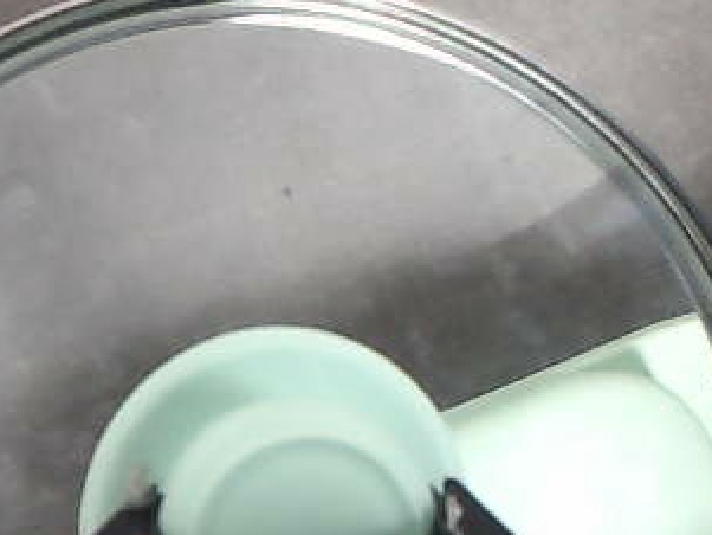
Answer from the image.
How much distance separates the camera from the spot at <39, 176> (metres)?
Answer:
0.354 m
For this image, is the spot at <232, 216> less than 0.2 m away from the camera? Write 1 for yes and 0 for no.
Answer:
0
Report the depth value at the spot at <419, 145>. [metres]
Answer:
0.374 m
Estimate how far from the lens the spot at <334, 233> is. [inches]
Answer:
14.4 in
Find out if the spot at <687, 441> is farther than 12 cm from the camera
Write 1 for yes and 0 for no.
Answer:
1
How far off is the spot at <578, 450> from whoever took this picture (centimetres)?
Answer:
27.5 cm
